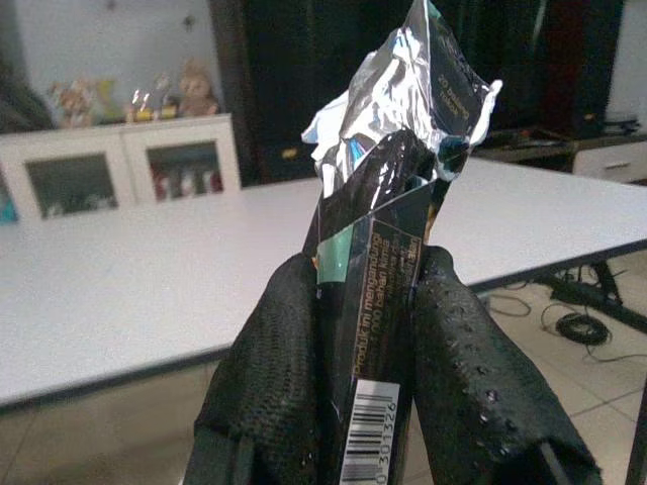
Q1. Checking: how far is the surface at [284, 267] from the surface at [235, 179]?
A1. 53.7 in

Q2. What is the true 3D distance from the surface at [355, 213] to the surface at [486, 325]?
A2. 1.3 in

Q3. Estimate the camera's range to the surface at [355, 213].
A3. 3.3 in

Q4. Find the depth of the surface at [451, 328].
A4. 2.6 in

Q5. the surface at [391, 260] or the surface at [158, 347] nearer to camera
A5. the surface at [391, 260]

Q6. how far the surface at [158, 347] from the surface at [451, 328]
A6. 14.5 in

Q7. which one closer to camera, the surface at [284, 267] or the surface at [235, 179]?
A7. the surface at [284, 267]

Q8. Give the depth of the surface at [486, 325] relative to the camera.
A8. 2.6 in

